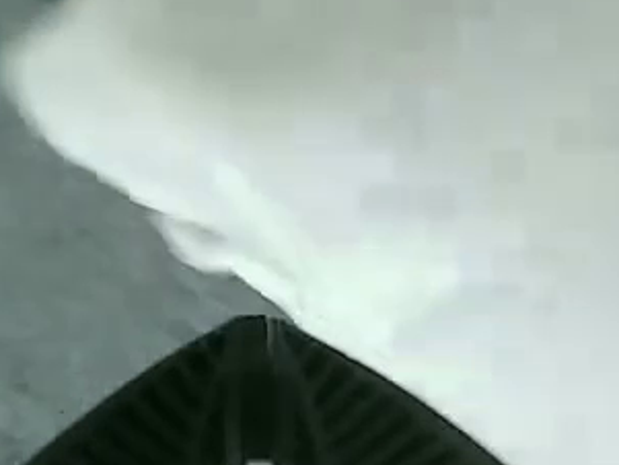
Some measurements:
[request] Is the point at (15, 31) more distant from the camera than 10 inches?
[reply] nope
[request] What is the Euclidean distance between the point at (397, 105) and the point at (214, 363) in inches? Leave out the unit.
[reply] 3.8
[request] the depth at the point at (214, 363) in inches? Leave out the unit.
[reply] 4.7
[request] From this vantage point, how far off is the point at (144, 215) in inches? Leave out the unit.
[reply] 8.7
[request] What's the camera depth reading for the point at (103, 326) in inches? Leave out the unit.
[reply] 9.1
[request] Report the point-to-point distance between the point at (15, 31) and the point at (397, 270). [inches] Leave out the unit.
[reply] 4.1
[request] Find the distance between the point at (617, 412) and the camera. [inches] Leave out the unit.
[reply] 8.3
